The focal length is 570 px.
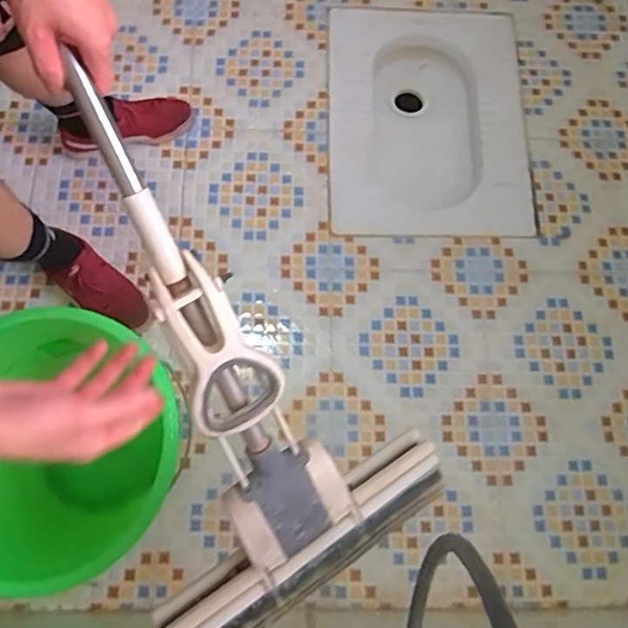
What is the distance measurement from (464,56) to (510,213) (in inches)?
15.73

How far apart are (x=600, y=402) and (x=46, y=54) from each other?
3.509ft

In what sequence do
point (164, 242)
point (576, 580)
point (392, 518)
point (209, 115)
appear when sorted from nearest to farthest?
point (164, 242)
point (392, 518)
point (576, 580)
point (209, 115)

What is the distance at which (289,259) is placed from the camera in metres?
1.120

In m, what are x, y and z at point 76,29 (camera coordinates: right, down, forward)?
(-0.177, -0.212, 0.397)

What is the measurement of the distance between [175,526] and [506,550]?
572 millimetres

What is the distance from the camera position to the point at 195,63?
46.50 inches

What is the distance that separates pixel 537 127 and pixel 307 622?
41.20 inches

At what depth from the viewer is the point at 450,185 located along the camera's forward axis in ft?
4.077

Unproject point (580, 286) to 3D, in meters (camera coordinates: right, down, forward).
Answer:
(0.527, -0.060, 1.149)

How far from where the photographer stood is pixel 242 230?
1.112 m

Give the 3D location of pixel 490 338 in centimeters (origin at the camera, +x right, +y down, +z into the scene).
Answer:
(33.8, 4.1, 112.1)

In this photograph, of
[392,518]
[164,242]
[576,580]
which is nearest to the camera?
[164,242]

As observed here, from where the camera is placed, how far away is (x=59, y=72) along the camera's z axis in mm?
423

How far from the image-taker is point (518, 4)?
1.248 metres

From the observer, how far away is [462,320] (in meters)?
1.125

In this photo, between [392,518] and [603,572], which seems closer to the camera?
[392,518]

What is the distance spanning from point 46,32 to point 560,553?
1.103 m

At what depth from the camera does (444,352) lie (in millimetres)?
1112

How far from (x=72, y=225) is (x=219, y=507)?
59.8 centimetres

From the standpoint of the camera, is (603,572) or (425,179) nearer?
(603,572)

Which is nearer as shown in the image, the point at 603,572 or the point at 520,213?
the point at 603,572

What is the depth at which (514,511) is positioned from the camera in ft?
3.530
